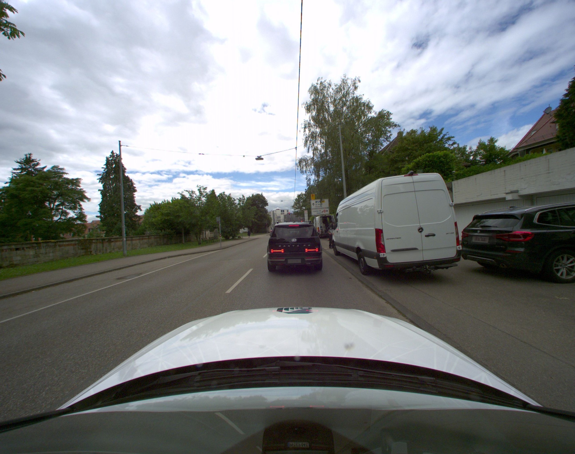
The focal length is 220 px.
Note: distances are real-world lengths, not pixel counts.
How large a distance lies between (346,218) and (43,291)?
10.4 metres

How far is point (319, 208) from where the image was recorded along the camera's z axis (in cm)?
2410

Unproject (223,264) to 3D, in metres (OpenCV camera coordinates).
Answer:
(-2.97, 1.68, 9.35)

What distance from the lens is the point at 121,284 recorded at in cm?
716

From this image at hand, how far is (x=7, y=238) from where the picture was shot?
42269mm

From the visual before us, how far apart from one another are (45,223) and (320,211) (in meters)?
43.8

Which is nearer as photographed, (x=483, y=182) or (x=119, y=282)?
(x=119, y=282)

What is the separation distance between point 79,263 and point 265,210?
4943 centimetres

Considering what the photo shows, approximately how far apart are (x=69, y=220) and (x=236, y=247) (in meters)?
47.0

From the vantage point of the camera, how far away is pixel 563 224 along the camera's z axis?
4558mm

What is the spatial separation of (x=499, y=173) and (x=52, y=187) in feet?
185

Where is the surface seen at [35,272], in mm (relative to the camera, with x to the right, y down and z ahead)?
(-11839, 2117, 9959)

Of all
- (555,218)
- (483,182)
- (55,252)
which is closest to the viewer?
(555,218)

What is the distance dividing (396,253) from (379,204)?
121cm

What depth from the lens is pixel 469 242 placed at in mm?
5759

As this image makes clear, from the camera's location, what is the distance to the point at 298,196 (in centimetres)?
6229

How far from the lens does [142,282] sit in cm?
725

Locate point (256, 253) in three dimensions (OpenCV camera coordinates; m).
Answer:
(-2.09, 1.65, 13.00)

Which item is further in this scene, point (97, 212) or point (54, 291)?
point (97, 212)

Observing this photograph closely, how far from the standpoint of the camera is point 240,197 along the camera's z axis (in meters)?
36.5

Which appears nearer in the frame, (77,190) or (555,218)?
(555,218)

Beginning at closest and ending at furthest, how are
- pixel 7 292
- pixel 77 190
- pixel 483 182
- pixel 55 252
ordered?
pixel 7 292
pixel 483 182
pixel 55 252
pixel 77 190

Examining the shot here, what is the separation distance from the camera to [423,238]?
5.01 m
